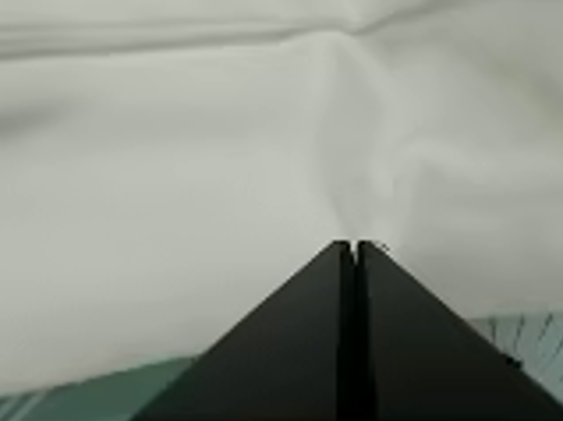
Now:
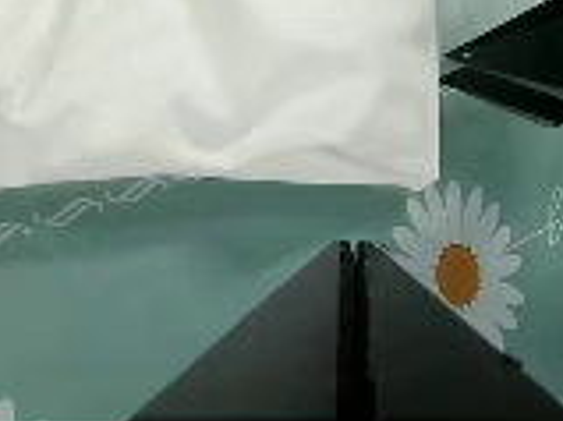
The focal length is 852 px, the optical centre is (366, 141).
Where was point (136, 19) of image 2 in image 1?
out of view
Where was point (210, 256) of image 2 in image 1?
out of view
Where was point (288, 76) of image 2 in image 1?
[225, 168]
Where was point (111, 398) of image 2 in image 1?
out of view
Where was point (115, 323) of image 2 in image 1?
out of view
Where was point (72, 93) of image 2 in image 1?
out of view
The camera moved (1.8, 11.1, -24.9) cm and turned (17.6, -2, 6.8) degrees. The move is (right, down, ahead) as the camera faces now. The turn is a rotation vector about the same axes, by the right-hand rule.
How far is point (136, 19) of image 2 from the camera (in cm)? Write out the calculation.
Match in image 1: out of view, so can't triangulate
Depth by eye ≈ 40.4 cm
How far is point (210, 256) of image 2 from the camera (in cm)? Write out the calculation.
Match in image 1: out of view, so can't triangulate
Depth by eye ≈ 41.0 cm
